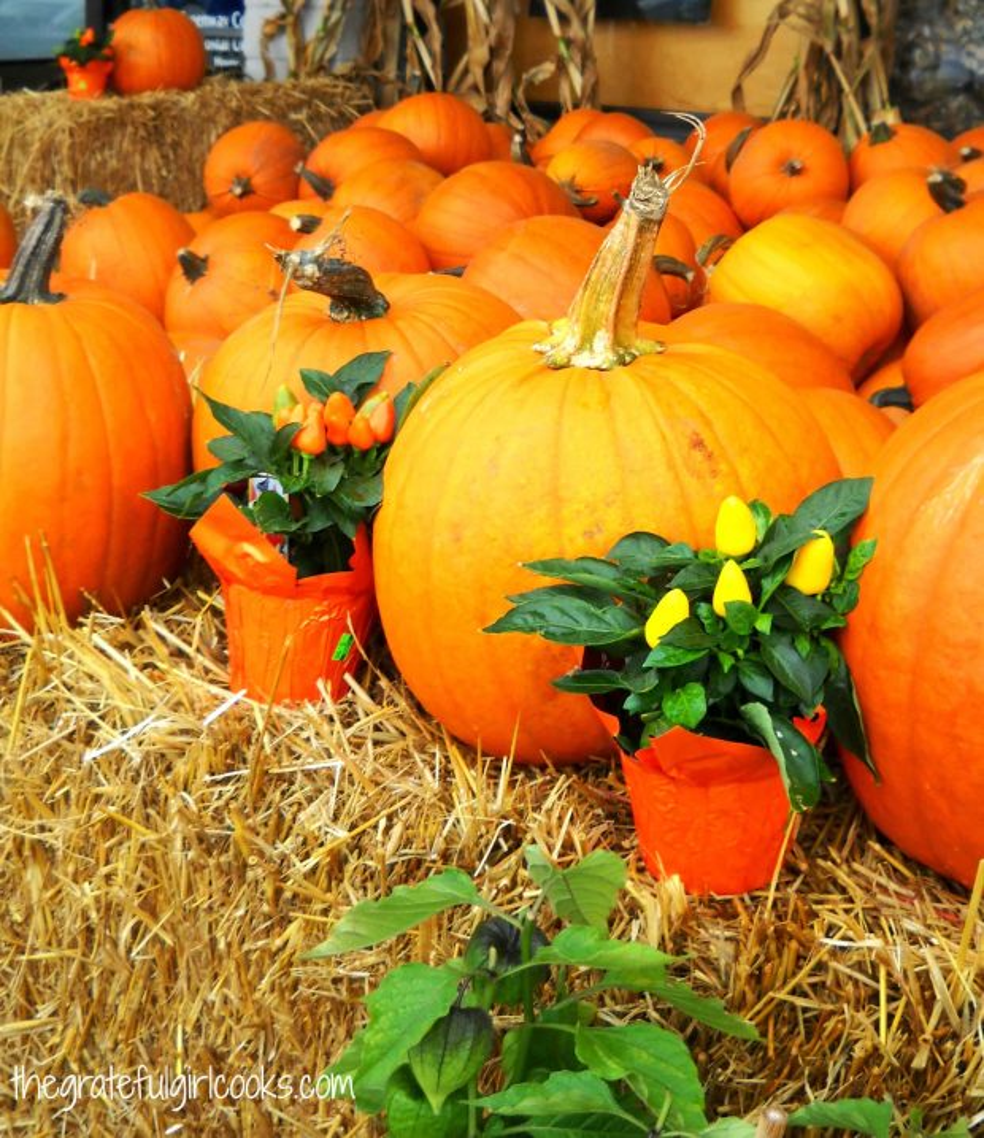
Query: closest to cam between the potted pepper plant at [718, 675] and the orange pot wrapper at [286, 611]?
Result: The potted pepper plant
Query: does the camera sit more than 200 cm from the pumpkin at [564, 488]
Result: Nope
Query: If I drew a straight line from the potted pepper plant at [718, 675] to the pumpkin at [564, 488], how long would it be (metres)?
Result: Around 0.183 m
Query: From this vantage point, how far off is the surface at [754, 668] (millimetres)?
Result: Around 1128 mm
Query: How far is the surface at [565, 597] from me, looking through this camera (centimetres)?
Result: Around 116.8 cm
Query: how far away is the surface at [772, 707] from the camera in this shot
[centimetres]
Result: Around 113.2 cm
